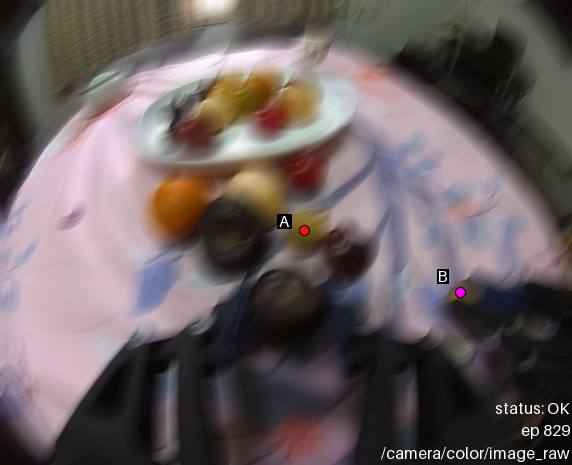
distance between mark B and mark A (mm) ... 112
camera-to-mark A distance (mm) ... 127
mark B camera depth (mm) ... 103
